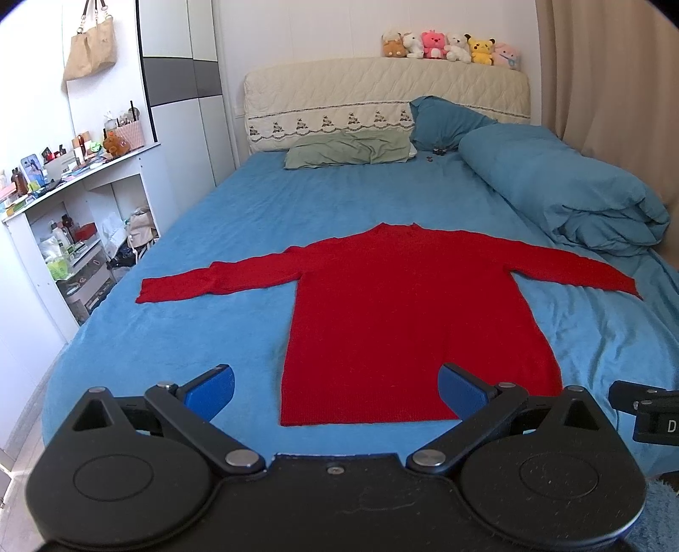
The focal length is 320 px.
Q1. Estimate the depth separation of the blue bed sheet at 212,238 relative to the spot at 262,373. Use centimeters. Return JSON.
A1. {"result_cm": 41.1}

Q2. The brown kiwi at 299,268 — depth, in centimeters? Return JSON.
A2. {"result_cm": null}

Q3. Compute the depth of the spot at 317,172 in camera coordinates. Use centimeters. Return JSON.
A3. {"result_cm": 135.4}

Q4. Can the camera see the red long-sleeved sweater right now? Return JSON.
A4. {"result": true}

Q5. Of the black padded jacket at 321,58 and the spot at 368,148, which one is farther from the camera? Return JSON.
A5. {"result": null}

